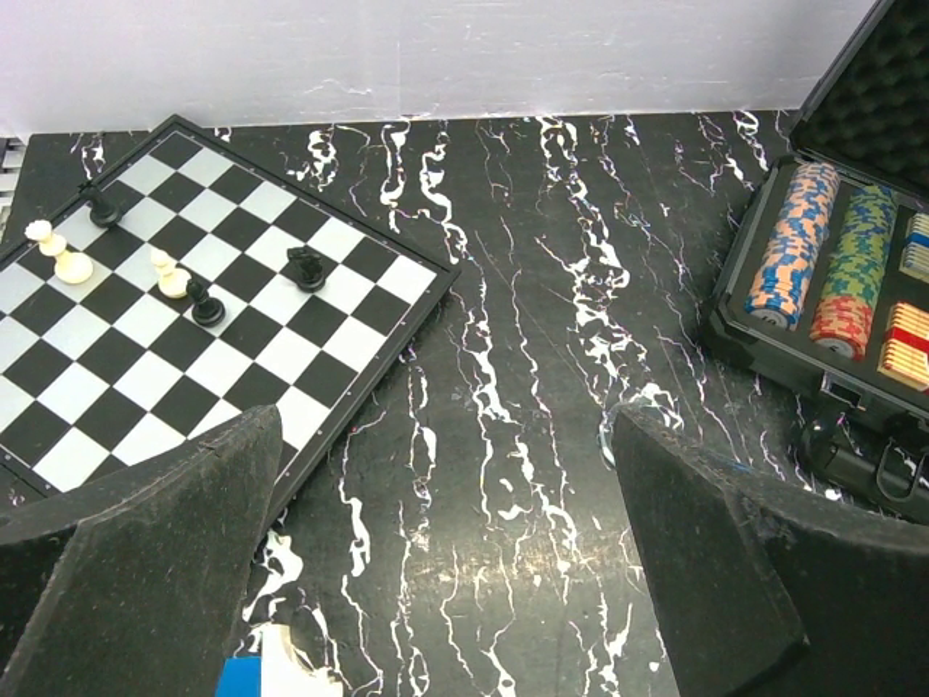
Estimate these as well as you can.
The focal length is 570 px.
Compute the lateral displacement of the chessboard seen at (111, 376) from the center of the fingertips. Left: 24.8 centimeters.
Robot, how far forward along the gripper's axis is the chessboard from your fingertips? 16.7 centimeters.
